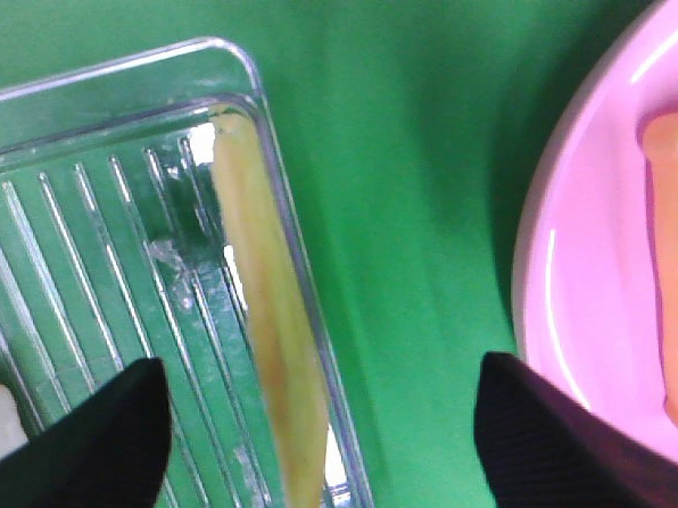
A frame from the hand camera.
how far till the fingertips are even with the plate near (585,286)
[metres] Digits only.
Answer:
0.068
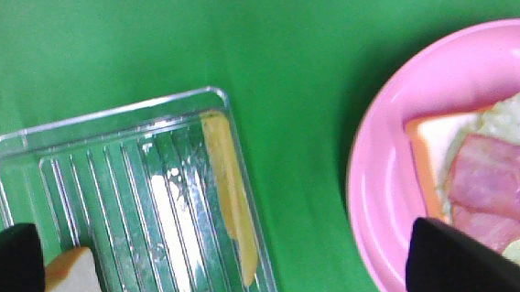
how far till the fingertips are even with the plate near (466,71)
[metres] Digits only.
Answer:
0.177
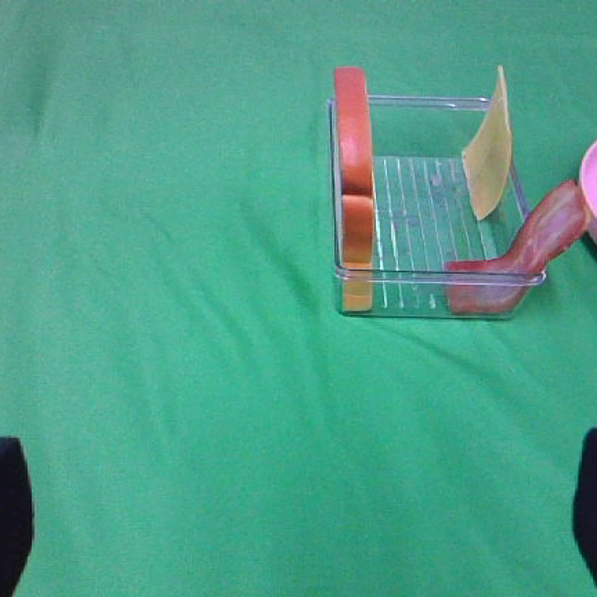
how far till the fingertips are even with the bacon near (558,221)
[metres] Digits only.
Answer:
0.302
